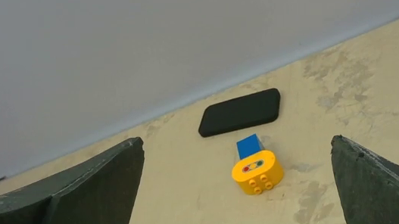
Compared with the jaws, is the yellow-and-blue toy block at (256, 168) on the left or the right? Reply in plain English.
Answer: The lateral correction needed for the yellow-and-blue toy block at (256, 168) is to the right.
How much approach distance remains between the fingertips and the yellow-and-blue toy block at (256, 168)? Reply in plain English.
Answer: The fingertips would draw even with the yellow-and-blue toy block at (256, 168) after a forward move of 15.1 cm.
